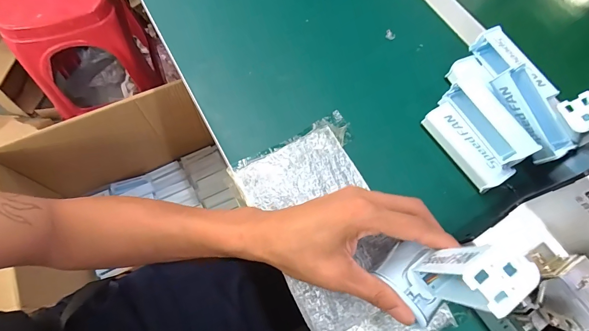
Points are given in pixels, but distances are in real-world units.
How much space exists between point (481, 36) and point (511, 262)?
30.6 cm

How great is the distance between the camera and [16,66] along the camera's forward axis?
3.307ft

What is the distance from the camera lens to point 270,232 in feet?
0.892

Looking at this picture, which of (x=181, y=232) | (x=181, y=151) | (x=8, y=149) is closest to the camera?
(x=181, y=232)

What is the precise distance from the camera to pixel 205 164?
3.387 feet

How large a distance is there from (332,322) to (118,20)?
979 millimetres

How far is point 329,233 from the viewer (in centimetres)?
25.2

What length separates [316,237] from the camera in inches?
10.01

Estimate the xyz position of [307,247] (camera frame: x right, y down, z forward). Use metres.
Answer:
(0.010, 0.064, 0.256)

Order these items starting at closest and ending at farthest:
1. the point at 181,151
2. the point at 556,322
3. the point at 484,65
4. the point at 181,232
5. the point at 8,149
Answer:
the point at 556,322, the point at 181,232, the point at 484,65, the point at 8,149, the point at 181,151

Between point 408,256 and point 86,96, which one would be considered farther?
point 86,96

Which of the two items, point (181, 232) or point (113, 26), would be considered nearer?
point (181, 232)

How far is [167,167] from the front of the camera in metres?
1.021

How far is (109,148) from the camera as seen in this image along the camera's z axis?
0.843 metres

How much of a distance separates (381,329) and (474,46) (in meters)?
0.329

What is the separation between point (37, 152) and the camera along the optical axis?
73.6 cm

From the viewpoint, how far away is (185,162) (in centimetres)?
102.6

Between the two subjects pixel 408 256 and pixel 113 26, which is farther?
pixel 113 26

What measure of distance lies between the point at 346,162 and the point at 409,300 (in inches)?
6.00

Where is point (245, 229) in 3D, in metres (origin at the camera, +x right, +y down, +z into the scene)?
(-0.042, 0.054, 0.280)

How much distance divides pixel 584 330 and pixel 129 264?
1.247 ft

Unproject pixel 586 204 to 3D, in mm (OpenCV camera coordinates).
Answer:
(193, 26, 217)

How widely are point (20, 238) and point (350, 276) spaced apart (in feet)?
0.947
